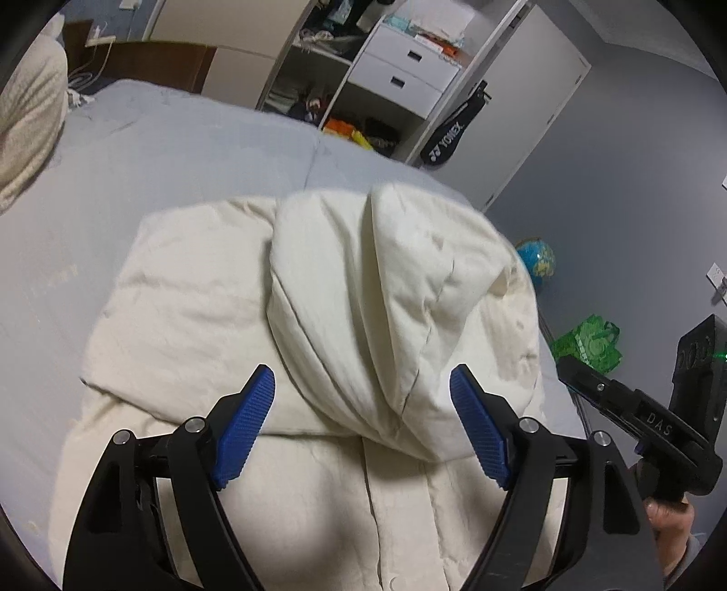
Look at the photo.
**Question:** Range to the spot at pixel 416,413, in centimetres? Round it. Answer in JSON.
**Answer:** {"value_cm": 14}

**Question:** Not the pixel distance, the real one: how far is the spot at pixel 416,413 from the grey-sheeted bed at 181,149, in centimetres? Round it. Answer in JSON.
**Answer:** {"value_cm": 59}

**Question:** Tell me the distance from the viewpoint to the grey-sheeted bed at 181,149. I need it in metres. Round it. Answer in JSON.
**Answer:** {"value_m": 0.41}

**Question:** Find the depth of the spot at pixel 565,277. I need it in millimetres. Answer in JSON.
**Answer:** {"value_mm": 1421}

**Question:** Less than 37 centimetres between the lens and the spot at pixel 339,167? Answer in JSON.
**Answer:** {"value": false}

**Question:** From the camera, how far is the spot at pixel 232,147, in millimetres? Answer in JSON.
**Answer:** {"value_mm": 492}

